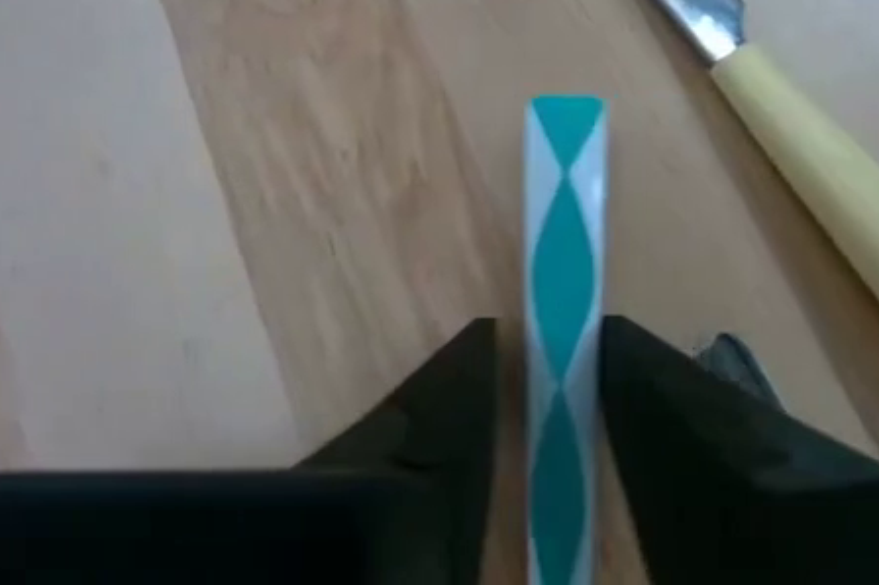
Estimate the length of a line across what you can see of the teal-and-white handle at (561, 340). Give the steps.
Real size ≈ 1.1 cm
Opposite edges: (526, 340), (597, 340)
Size in the image = 597 - 526 = 71 px
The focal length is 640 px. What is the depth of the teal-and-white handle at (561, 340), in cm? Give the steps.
Depth = focal length · real size / size in the image = 640 · 1.1 / 71 = 9.9 cm
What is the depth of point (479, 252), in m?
0.12
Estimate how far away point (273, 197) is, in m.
0.12
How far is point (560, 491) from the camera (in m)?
0.09
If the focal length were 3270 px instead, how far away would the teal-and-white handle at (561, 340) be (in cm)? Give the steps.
Depth = focal length · real size / size in the image = 3270 · 1.1 / 71 = 50.7 cm
